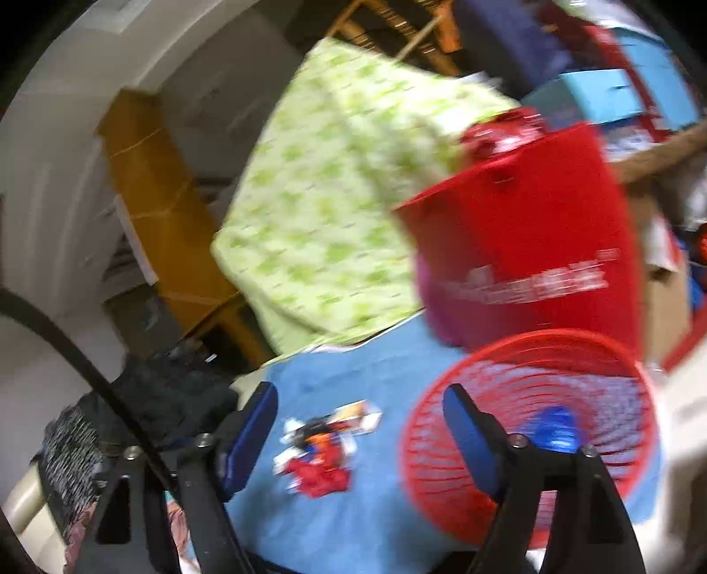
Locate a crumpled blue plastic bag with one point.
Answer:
(555, 428)

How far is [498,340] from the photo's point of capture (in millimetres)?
377

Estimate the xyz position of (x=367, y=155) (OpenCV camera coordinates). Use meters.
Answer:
(0.033, -0.556, 0.862)

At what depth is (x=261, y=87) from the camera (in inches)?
88.52

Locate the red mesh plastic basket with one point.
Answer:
[530,353]

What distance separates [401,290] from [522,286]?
803 mm

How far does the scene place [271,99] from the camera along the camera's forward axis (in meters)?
2.570

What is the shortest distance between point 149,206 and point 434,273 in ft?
5.132

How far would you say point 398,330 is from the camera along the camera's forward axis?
90.3cm

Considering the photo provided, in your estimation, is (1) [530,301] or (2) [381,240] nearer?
(1) [530,301]

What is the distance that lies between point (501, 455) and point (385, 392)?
564 mm

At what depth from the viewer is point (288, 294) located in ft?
4.082

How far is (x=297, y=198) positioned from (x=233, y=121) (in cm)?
260.0

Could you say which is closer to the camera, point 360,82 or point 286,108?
point 360,82

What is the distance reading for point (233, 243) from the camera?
1328mm

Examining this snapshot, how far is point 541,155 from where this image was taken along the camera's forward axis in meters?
0.176

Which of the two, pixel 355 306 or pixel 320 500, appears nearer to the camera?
pixel 320 500

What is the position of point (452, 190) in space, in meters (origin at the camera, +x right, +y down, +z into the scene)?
(0.103, -0.130, 0.263)

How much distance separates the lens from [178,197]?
1.207 metres
